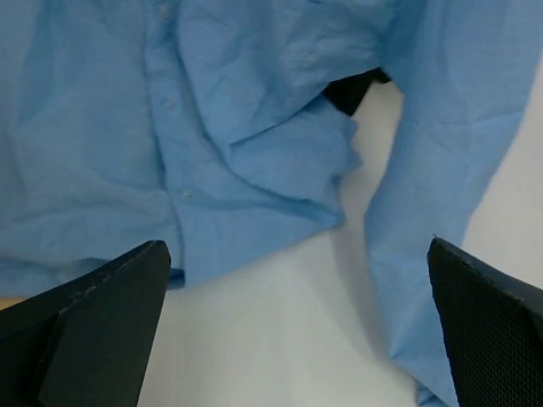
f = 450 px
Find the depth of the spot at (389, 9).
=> It's 0.304 meters away.
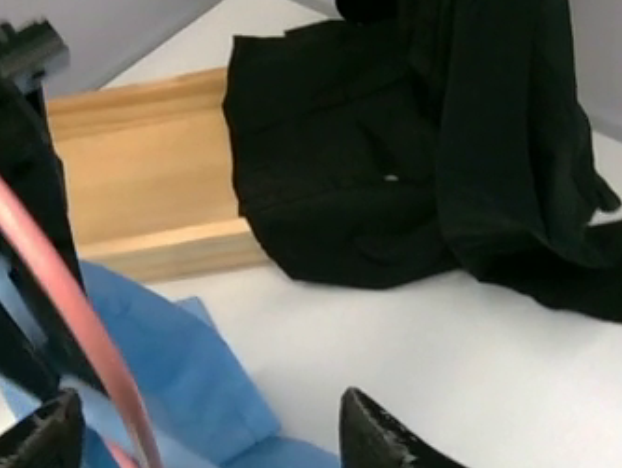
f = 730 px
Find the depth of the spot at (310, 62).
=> It's 0.796 meters away.
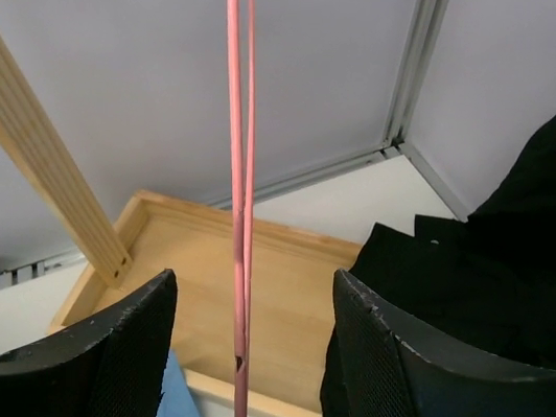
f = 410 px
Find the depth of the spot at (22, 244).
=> It's 0.618 meters away.
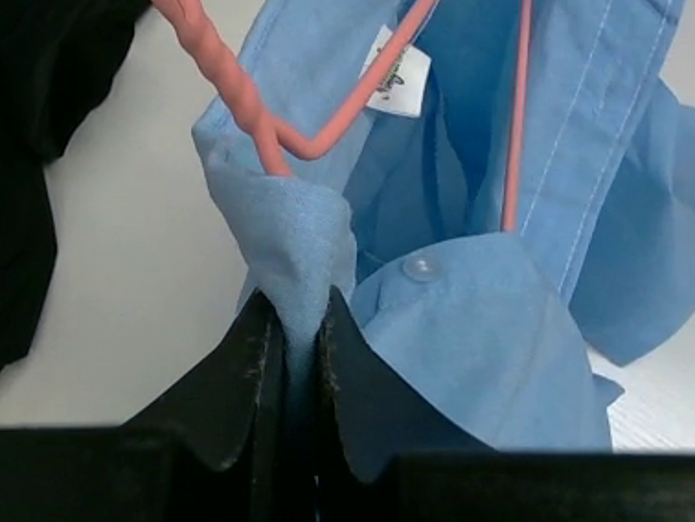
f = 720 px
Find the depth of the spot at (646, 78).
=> It's 0.266 meters away.
